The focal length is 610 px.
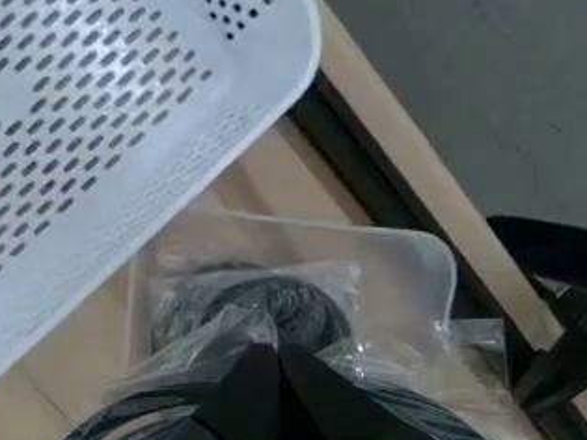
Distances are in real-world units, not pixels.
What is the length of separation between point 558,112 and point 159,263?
1054 mm

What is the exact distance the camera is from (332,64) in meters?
0.29

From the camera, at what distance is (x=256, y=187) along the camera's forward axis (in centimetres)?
28.7

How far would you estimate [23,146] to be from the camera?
0.26 metres

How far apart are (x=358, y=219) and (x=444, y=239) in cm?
4.6

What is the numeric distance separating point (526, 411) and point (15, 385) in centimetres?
25.9

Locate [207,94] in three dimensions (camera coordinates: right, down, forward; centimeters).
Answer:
(-4.0, -5.7, 27.7)

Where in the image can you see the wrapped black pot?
[127, 433]

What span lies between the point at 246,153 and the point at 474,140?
908 mm

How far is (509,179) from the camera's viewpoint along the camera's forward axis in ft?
3.77

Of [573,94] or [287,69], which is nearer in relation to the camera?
[287,69]

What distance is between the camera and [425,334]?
0.30 metres

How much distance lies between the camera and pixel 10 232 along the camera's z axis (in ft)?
0.84

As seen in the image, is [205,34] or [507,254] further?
[507,254]

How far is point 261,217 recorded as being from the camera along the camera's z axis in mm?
288

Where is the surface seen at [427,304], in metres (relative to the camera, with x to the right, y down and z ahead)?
(0.063, 0.041, 0.294)

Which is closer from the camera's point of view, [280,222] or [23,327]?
[23,327]

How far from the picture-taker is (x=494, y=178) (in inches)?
44.91
